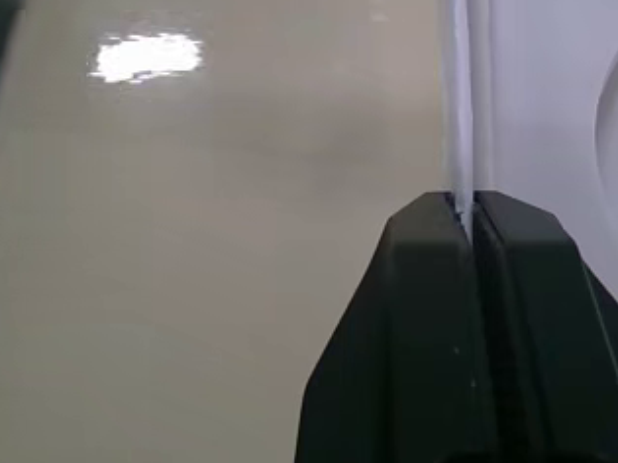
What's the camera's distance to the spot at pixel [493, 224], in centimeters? Around 7.9 centimeters.
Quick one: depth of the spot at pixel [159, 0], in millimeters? Looks like 146 millimeters.
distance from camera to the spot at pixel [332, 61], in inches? About 5.3 inches from the camera.
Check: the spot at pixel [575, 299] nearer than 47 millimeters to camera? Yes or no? No.
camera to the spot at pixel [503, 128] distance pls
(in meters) Roughly 0.106 meters from the viewpoint.
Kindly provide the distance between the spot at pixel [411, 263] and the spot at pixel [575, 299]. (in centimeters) roughly 1.5 centimeters
